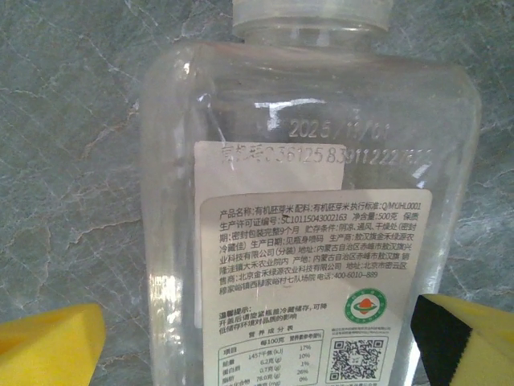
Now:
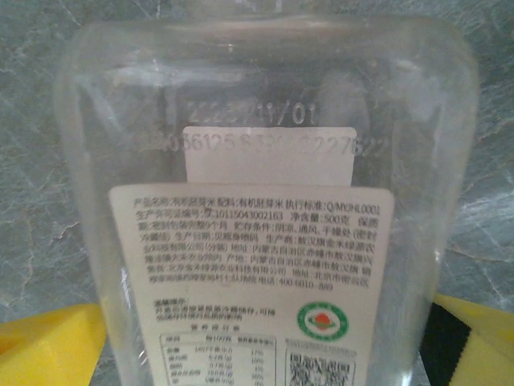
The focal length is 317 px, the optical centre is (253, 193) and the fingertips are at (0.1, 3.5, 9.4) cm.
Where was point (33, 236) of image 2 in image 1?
[51, 242]
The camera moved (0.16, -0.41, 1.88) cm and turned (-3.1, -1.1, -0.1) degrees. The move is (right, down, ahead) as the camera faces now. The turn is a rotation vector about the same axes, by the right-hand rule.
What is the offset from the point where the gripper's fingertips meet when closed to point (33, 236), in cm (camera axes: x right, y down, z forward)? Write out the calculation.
Match in image 1: (51, 242)
Lens distortion: small
With the camera's turn undone = (51, 242) rotated by (3.1, 1.1, 0.1) degrees = (61, 224)
Disparity in x = 61 - 33 = 28 px
Pixels from centre = 61 - 253 = -192 px
Depth = (focal length · move right - pixels from centre · move ahead) / disparity = (317 · 0.16 - (-192) · 1.88) / 28 = (50.72 - (-360.96)) / 28 = 411.68 / 28 = 14.7 cm
Right of the camera = (x - centre x) · depth / focal length = (33 - 253) · 14.7 / 317 = -10.2 cm
Down from the camera = (y - centre y) · depth / focal length = (236 - 193) · 14.7 / 317 = 2.0 cm
From the fingertips = (right, down, depth) - fingertips = (-10.2, 2.0, 14.7) - (0.1, 3.5, 9.4) = (-10.3, -1.5, 5.3) cm
Between the fingers? no
